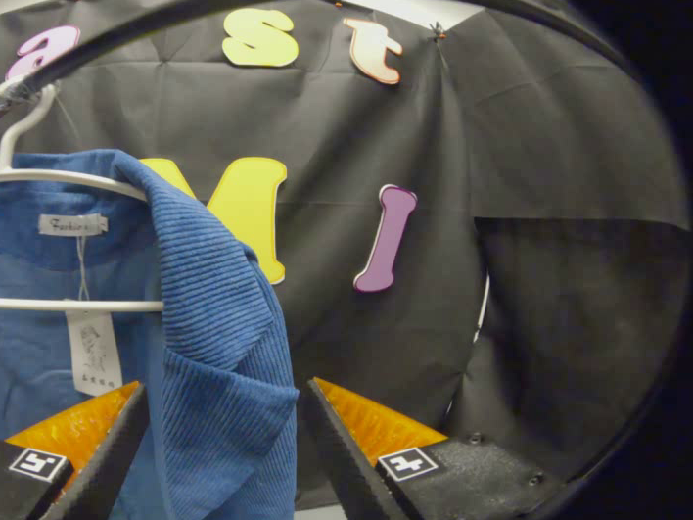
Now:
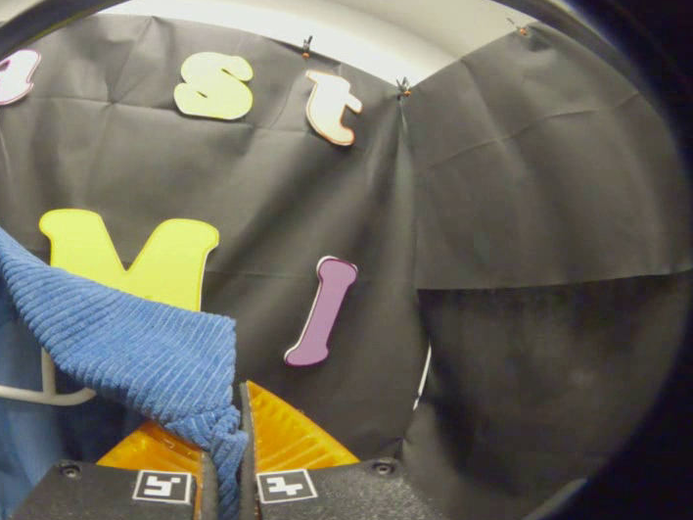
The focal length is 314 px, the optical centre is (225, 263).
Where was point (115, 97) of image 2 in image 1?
[166, 56]
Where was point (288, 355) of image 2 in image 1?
[357, 281]
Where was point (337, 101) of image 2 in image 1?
[377, 45]
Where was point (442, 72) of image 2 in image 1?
[471, 20]
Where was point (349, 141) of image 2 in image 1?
[396, 80]
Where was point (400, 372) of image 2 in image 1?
[461, 300]
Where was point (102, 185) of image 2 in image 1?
[170, 135]
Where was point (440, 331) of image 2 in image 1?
[498, 259]
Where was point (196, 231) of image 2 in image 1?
[264, 167]
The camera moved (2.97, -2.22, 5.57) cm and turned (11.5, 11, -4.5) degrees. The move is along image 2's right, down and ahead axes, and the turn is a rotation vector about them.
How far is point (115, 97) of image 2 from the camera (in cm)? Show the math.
Same point in image 1: (166, 56)
Lens distortion: too large to triangulate
Estimated depth ≈ 56.6 cm
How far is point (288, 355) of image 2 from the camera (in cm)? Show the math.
Same point in image 1: (357, 281)
Lens distortion: too large to triangulate
Estimated depth ≈ 63.0 cm
